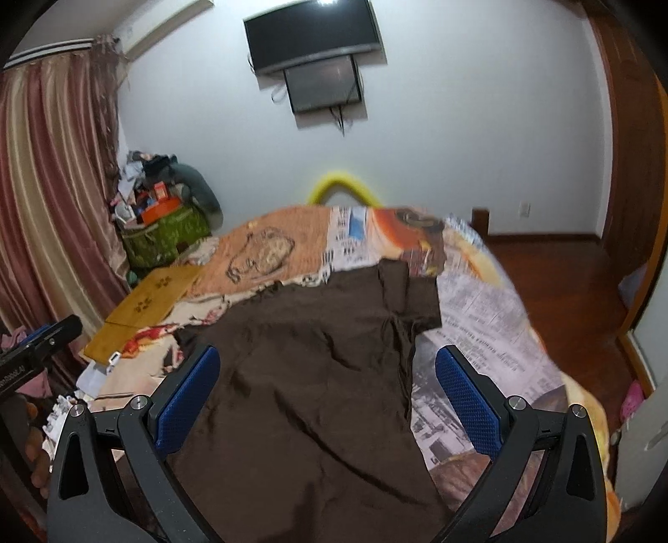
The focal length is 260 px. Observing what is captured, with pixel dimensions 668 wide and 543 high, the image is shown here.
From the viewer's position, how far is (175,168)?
1.374m

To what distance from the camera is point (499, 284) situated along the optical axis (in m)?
0.447

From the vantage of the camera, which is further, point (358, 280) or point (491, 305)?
point (358, 280)

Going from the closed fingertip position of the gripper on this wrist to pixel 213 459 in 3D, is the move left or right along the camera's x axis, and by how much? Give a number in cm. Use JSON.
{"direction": "left", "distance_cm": 11.3}

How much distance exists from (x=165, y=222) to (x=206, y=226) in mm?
396

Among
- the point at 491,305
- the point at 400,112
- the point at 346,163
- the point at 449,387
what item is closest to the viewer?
the point at 449,387

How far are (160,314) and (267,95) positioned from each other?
1.327m

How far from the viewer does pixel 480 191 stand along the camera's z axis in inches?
52.08

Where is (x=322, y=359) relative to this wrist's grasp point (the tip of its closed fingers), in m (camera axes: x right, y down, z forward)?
(-0.006, 0.071, 0.195)

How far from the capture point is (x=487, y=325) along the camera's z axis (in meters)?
0.284

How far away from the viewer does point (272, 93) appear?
1.217 metres

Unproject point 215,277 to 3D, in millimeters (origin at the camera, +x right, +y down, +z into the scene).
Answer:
(-323, 2, 703)

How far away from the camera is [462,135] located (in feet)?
3.830

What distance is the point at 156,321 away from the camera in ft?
2.089

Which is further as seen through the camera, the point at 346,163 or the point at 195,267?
the point at 346,163

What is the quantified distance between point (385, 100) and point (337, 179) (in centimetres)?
56.1

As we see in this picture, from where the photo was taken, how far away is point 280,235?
2.546ft

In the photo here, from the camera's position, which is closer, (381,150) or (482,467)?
(482,467)

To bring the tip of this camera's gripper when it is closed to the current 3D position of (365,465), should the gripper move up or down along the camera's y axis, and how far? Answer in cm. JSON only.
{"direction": "down", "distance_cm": 13.0}

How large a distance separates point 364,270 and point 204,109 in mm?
1634

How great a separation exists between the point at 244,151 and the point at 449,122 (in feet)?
4.136

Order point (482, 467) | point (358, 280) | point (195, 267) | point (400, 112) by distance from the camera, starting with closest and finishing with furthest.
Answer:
point (482, 467) < point (358, 280) < point (195, 267) < point (400, 112)

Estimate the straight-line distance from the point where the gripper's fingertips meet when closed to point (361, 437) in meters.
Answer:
0.147

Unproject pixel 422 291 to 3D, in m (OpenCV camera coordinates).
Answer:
(0.150, 0.023, 0.384)

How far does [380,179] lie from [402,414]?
1.413 m

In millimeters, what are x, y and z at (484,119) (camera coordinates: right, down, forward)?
(915, -910, 1070)

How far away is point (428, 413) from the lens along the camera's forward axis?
238 mm
